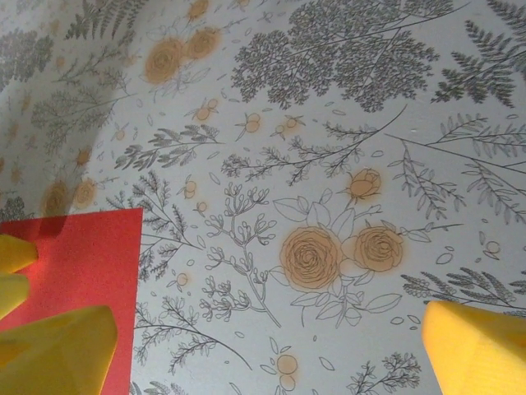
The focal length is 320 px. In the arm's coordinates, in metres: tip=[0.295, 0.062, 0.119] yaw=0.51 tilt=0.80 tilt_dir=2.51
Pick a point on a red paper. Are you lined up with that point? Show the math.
Red paper: pixel (86, 267)
Spot straight below the gripper: (340, 301)
Offset right in the picture ≈ -0.214 m
Offset up in the picture ≈ 0.028 m
Picture right, in the arm's axes = (cos(yaw), sin(yaw)) = (cos(0.51), sin(0.51)) = (0.873, 0.488)
Picture up, in the arm's axes = (-sin(yaw), cos(yaw)) = (-0.488, 0.873)
Move = offset right × picture right + offset up × picture up = -0.214 × (0.873, 0.488) + 0.028 × (-0.488, 0.873) = (-0.200, -0.080) m
Goal = tip + move = (0.295, 0.062) + (-0.200, -0.080) = (0.095, -0.018) m
Distance to move = √((-0.200)² + (-0.080)²) = 0.215 m
Lined up (within 0.02 m)? 0.215 ≥ 0.02, so no
